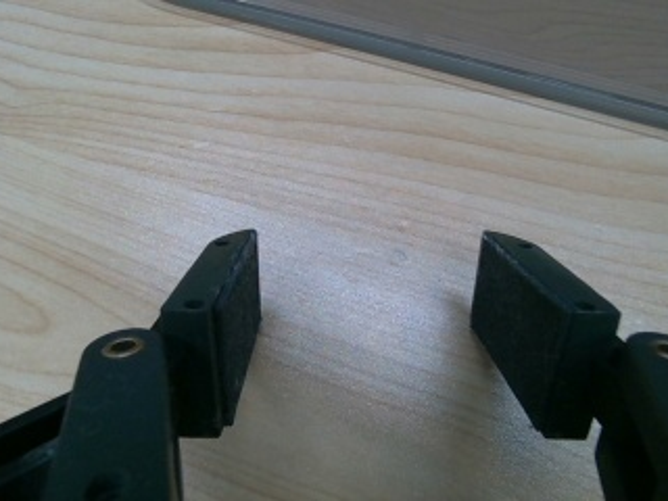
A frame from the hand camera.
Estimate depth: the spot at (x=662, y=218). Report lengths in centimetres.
Roughly 12.2cm
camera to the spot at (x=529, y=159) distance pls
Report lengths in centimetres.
Roughly 13.2cm
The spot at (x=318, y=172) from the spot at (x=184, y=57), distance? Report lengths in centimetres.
Roughly 6.8cm
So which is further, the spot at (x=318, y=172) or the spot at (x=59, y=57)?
The spot at (x=59, y=57)
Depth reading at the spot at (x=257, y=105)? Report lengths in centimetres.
Roughly 14.2cm
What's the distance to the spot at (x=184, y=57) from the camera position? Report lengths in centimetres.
Roughly 15.3cm
